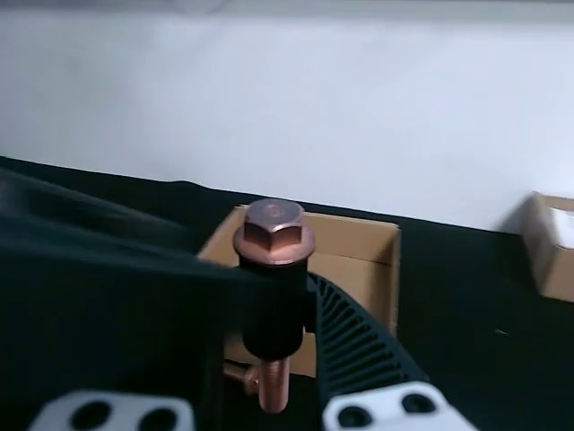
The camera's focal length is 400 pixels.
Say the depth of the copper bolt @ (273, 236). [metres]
~0.095 m
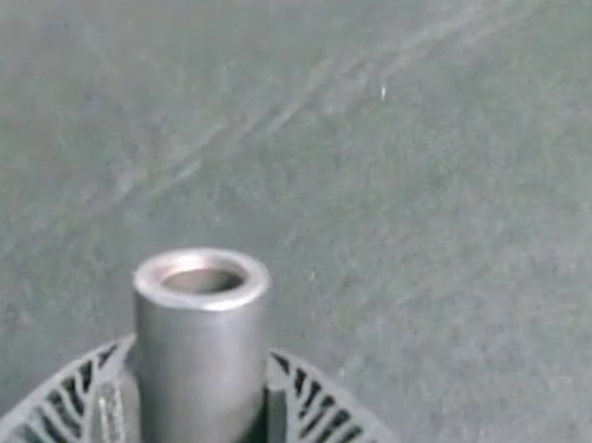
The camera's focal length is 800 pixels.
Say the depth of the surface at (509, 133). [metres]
~0.272 m
